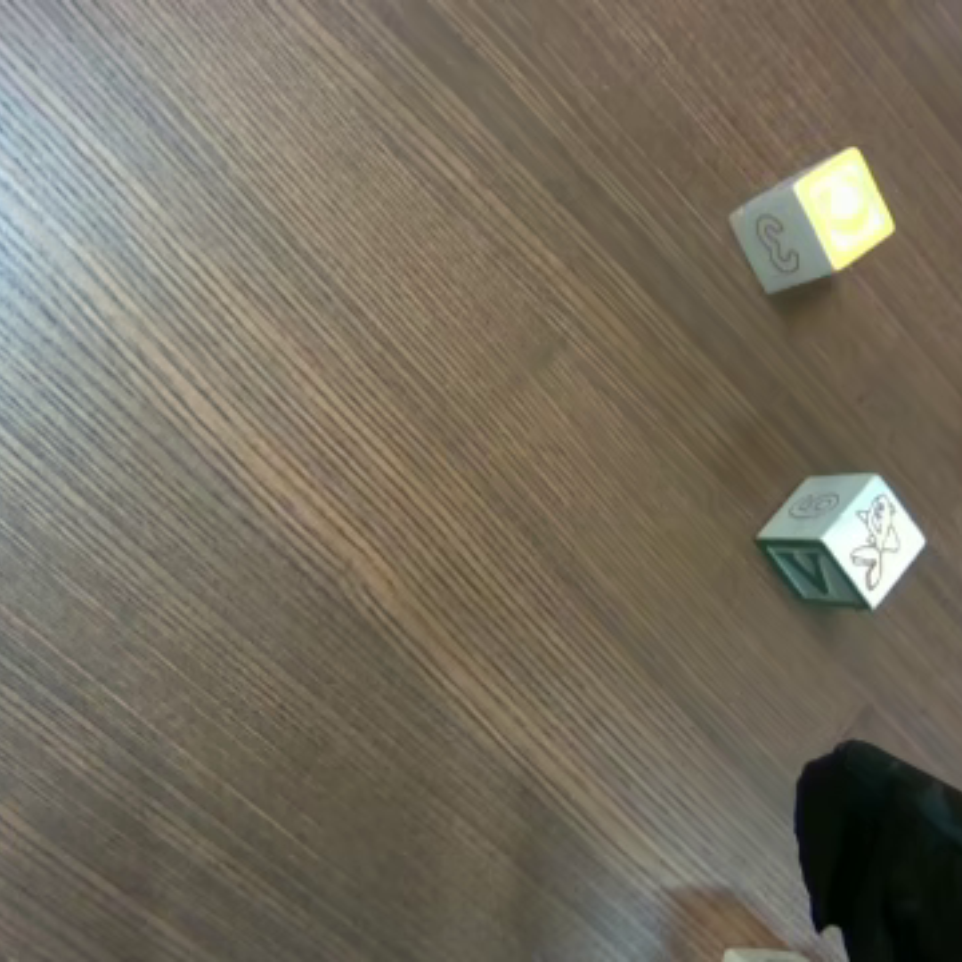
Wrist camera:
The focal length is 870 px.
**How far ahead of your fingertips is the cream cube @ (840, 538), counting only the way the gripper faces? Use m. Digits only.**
0.153

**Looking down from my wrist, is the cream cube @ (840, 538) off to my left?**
no

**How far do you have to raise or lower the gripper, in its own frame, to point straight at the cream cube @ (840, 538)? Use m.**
0.055 down

